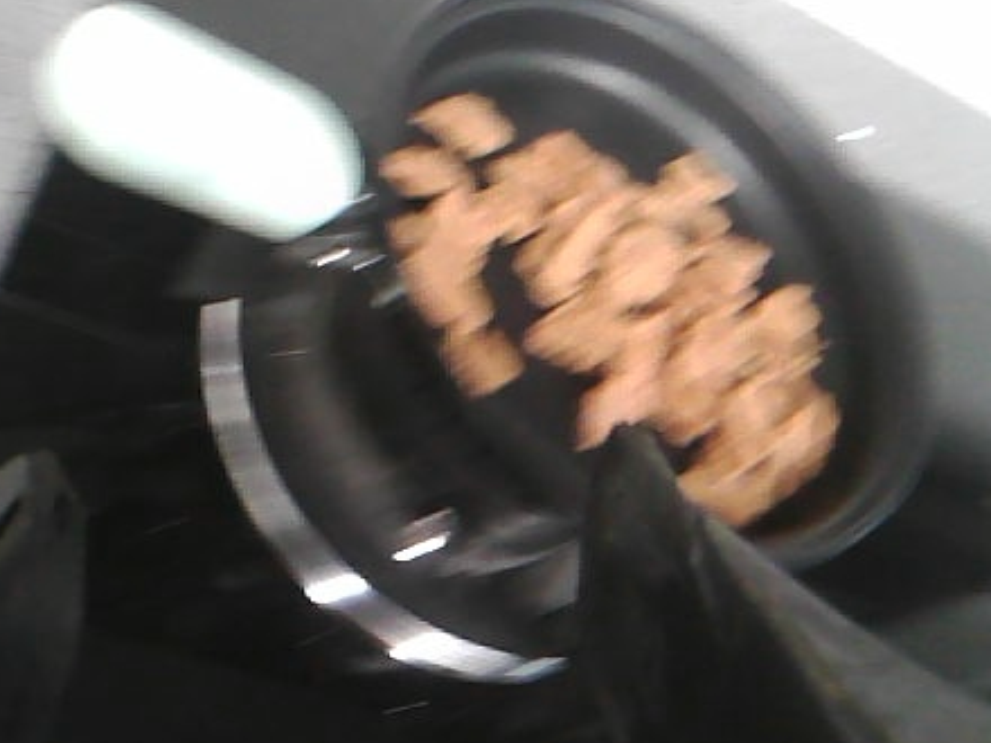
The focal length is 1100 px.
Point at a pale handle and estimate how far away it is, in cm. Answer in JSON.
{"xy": [163, 109], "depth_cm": 18.7}
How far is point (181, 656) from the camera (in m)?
0.27
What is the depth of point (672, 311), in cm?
28.4
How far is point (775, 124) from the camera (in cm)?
33.1
